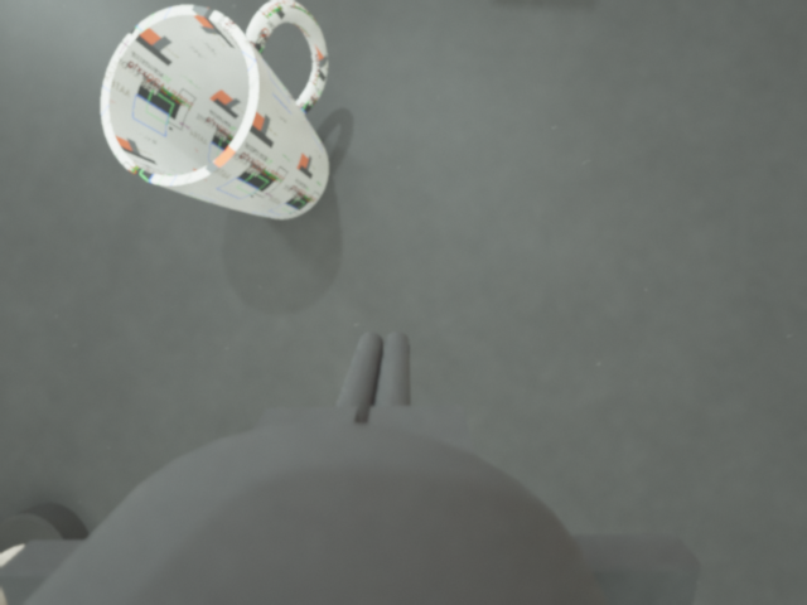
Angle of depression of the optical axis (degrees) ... 79 deg
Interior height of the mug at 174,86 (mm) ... 105 millimeters
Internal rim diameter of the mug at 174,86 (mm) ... 83 millimeters
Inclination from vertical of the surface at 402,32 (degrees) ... 90 deg
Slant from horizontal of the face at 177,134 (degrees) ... 86 deg
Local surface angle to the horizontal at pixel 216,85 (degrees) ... 86 deg
